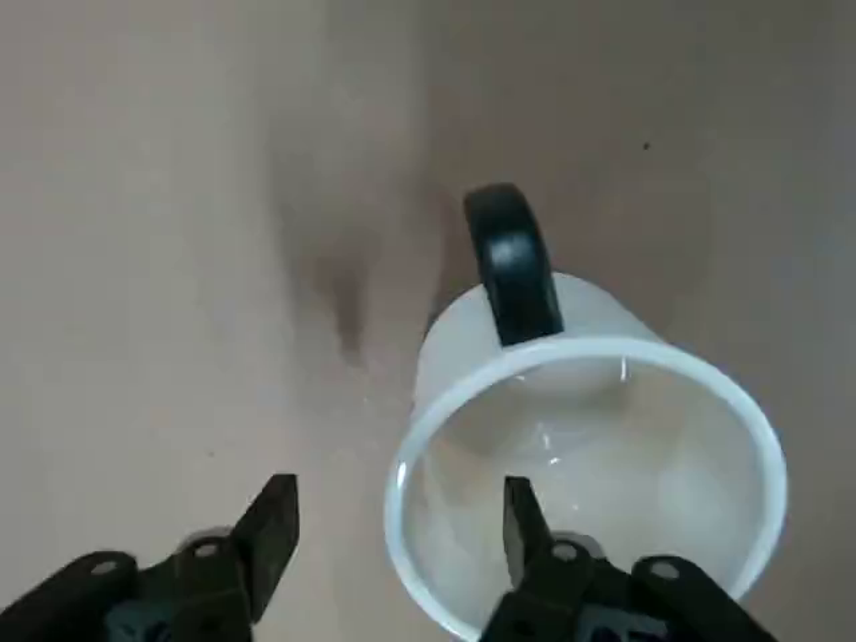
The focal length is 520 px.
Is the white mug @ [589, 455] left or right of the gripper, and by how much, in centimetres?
right: 7.2 centimetres
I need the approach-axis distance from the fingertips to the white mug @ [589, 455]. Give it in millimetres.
about 55 millimetres
